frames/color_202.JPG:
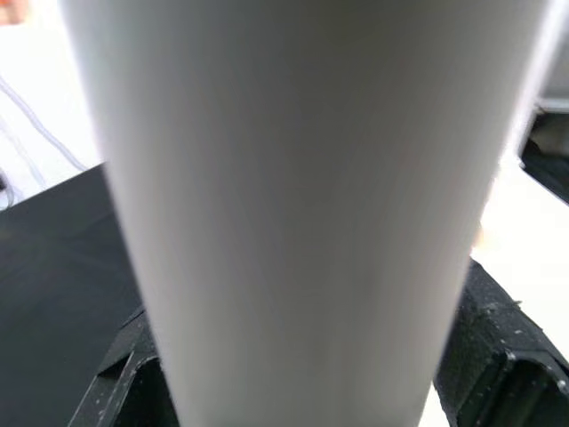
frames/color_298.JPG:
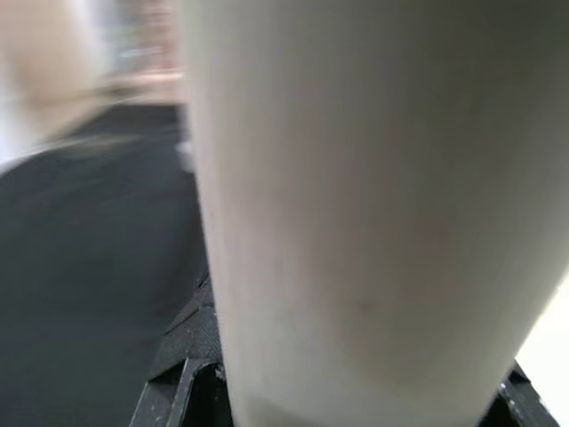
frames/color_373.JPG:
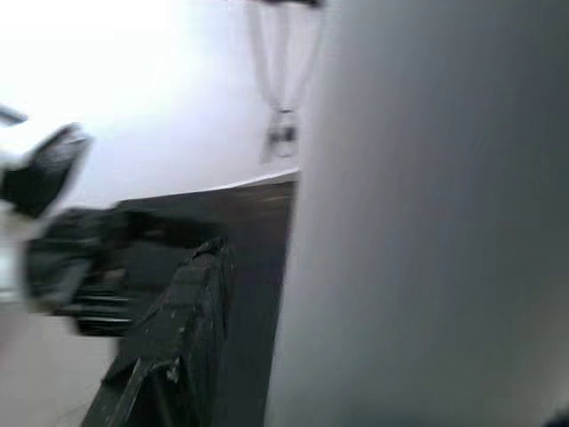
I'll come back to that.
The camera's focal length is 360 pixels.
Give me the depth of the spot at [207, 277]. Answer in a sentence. Looking through the camera, the spot at [207, 277] is about 8.2 cm away.
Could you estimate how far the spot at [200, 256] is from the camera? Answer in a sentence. The depth of the spot at [200, 256] is 9.9 cm.
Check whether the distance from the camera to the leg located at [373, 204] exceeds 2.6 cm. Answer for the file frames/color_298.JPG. yes
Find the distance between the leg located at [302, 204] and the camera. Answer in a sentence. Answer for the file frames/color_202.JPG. The camera is separated from the leg located at [302, 204] by 4.6 cm.
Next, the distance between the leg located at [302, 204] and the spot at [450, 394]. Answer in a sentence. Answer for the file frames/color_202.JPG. From the leg located at [302, 204] to the spot at [450, 394] it is 5.2 cm.
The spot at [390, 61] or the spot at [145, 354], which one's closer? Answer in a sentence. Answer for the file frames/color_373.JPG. In the depth comparison of the spot at [145, 354] and the spot at [390, 61], the closer one is the spot at [145, 354].
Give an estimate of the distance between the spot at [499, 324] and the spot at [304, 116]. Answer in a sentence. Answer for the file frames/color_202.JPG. A string stretched from the spot at [499, 324] to the spot at [304, 116] would measure 5.1 cm.
